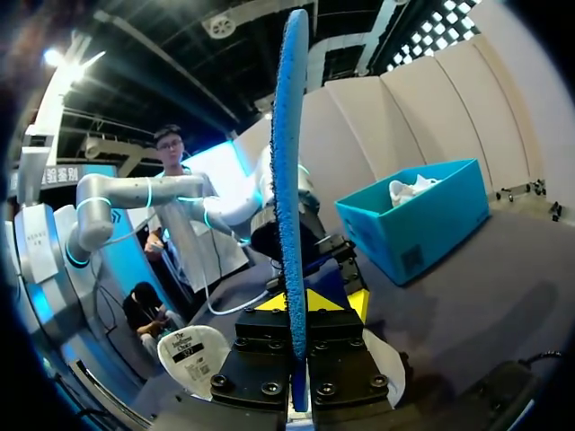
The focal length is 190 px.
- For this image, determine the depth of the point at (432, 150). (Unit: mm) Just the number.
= 1638
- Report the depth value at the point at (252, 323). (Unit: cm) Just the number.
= 7.4
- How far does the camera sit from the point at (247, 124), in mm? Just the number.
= 5135
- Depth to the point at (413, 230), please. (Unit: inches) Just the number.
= 10.9
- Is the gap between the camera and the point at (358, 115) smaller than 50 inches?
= no
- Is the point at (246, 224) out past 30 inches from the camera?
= no
